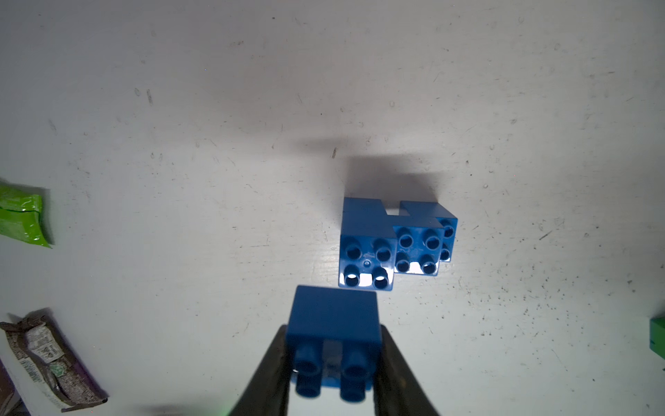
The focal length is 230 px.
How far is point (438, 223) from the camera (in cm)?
14.9
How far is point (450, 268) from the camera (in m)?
0.209
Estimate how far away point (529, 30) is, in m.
0.159
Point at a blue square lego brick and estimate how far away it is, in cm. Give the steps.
Pixel: (333, 331)
Endpoints: (286, 340), (380, 348)
Span in pixels = √((380 - 286)² + (348 - 340)²) = 94 px
Actual span ≈ 3.1 cm
Distance from the camera = focal length · actual span / span in pixels = 230 · 3.1 / 94 = 7.6 cm
